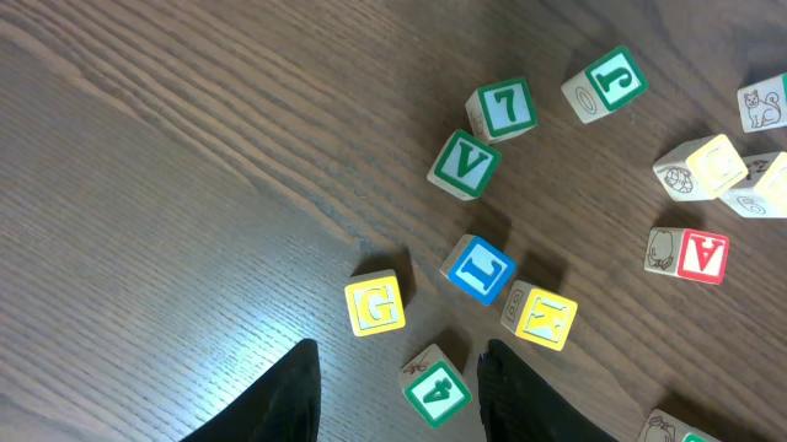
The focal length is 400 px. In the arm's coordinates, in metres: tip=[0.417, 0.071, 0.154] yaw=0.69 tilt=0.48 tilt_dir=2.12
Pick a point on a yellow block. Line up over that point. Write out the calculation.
Yellow block: pixel (550, 311)
Where the gripper would land: (377, 285)
Offset right in the image ≈ 0.100 m
Offset up in the image ≈ -0.014 m
Image right, in the arm's axes = (cos(yaw), sin(yaw)) = (cos(0.69), sin(0.69)) = (0.771, 0.637)
Image up, in the arm's axes = (-sin(yaw), cos(yaw)) = (-0.637, 0.771)
Move = offset right × image right + offset up × image up = 0.100 × (0.771, 0.637) + (-0.014) × (-0.637, 0.771) = (0.086, 0.053) m
Goal = tip + move = (0.417, 0.071) + (0.086, 0.053) = (0.503, 0.124) m
Length of the move = √(0.086² + 0.053²) = 0.101 m
Lined up before moving (within 0.02 m)? 0.101 ≥ 0.02, so no
